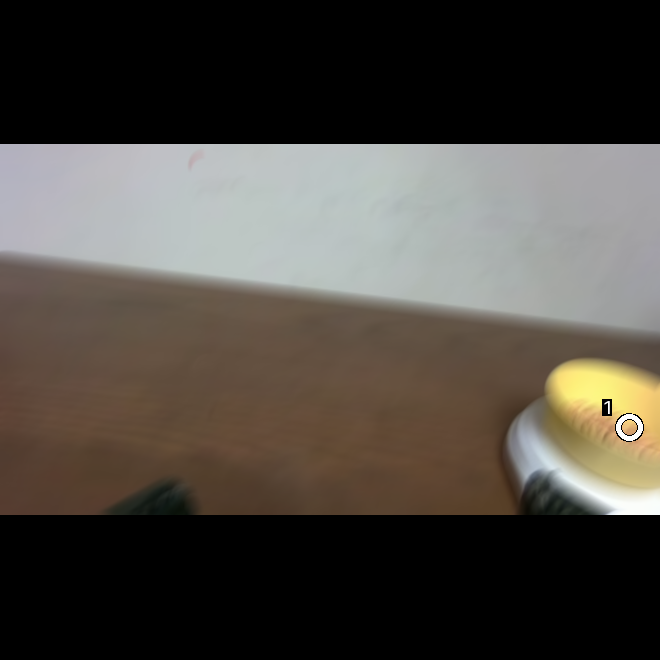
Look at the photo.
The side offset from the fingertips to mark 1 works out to 23.4 cm right.
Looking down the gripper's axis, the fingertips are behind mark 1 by 21.2 cm.
